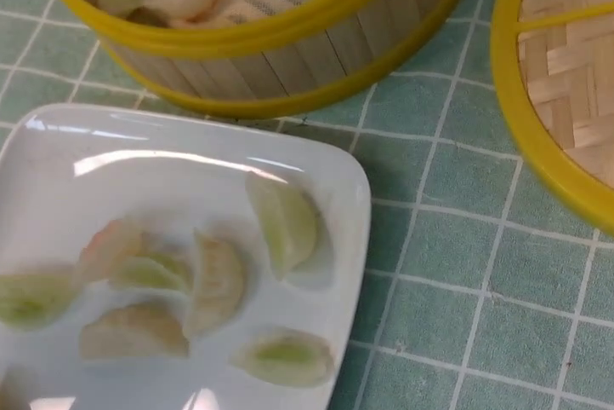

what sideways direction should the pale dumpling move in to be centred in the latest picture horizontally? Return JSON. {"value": "right"}
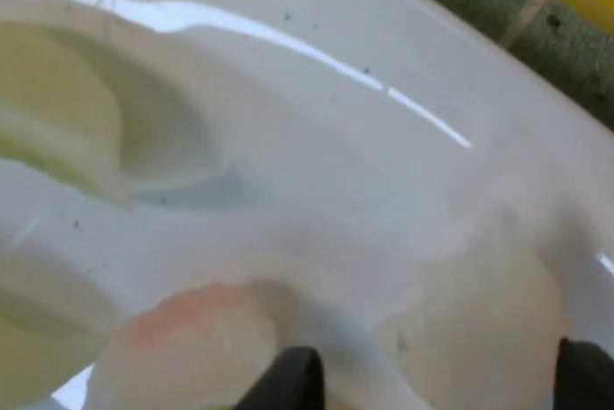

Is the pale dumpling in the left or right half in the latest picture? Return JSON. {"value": "right"}
